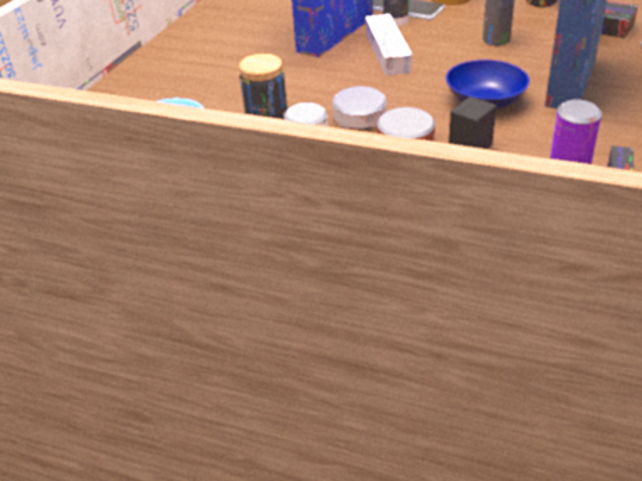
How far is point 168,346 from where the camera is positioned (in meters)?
0.834

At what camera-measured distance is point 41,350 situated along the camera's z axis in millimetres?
942

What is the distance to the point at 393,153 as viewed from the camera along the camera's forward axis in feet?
1.810

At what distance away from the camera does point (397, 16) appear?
4.508 feet

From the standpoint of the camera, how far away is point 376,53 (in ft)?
4.206

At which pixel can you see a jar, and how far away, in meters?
[263, 87], 1.065 meters

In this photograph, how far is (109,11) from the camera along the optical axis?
126.7cm

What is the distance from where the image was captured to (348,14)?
52.64 inches
